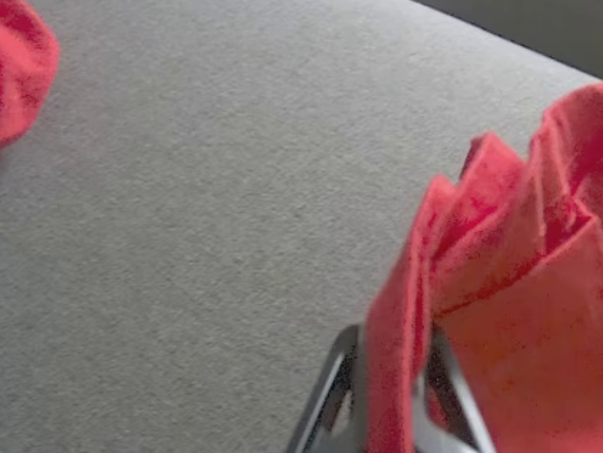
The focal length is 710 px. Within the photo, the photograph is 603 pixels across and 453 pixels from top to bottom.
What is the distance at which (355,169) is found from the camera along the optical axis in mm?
261

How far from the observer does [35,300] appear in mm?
232

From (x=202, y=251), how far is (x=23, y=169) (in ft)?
0.26

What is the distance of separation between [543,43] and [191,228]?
0.31 metres

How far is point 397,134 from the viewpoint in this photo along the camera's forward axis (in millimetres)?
275

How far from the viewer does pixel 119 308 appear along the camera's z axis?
0.23m

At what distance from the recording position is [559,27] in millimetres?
448

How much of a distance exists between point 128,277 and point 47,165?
0.07 metres

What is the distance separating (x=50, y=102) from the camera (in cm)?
29.7

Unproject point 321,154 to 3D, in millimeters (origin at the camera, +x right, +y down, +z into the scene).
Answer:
(8, -27, 268)

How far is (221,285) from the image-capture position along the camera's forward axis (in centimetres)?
22.8

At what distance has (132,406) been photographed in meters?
0.20

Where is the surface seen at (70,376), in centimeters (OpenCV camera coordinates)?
(-6.7, 4.4, 21.2)

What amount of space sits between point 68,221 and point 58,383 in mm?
64

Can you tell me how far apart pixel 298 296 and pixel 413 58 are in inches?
5.51

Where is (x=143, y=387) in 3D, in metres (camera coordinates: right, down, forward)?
(-0.045, 0.047, 0.206)

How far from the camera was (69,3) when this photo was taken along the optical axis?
1.159ft
